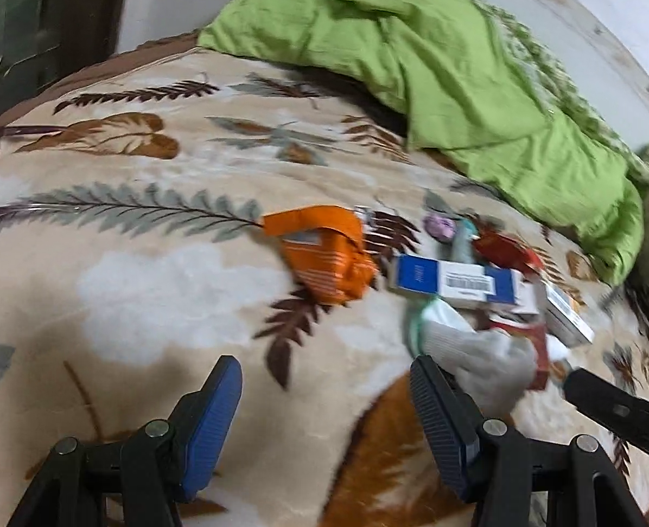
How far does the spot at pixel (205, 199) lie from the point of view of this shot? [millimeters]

254 mm

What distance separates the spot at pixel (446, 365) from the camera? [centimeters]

20.2 cm

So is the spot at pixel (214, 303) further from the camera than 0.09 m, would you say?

Yes

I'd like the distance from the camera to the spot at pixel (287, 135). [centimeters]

38.0 cm

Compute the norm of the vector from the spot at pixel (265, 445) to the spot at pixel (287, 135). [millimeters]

339 mm

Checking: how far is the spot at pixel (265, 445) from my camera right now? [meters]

0.145 m

